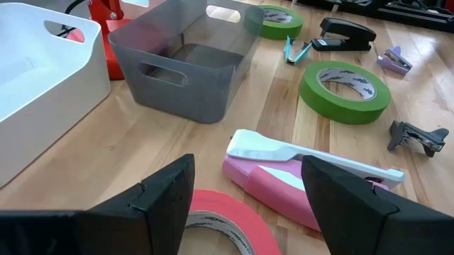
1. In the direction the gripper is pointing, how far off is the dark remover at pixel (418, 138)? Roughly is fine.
16 centimetres.
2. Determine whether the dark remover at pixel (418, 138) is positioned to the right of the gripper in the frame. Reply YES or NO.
YES.
